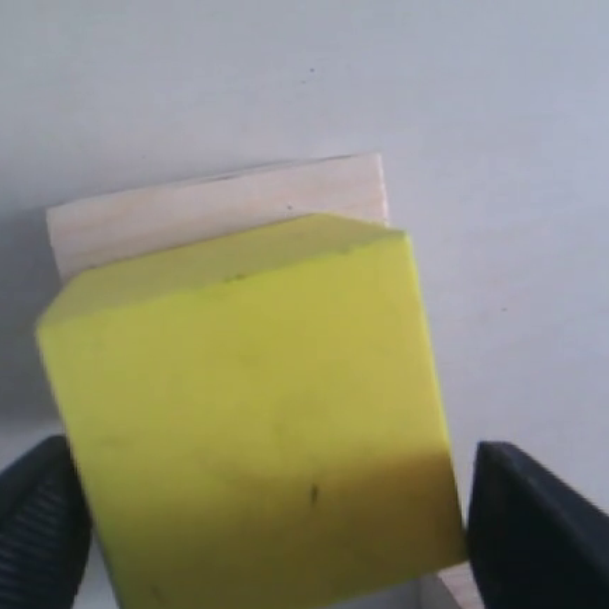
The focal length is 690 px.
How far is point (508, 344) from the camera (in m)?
0.268
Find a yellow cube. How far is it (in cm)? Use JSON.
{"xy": [244, 379], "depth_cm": 10.7}
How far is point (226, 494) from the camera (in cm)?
11.0
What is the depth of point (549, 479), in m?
0.103
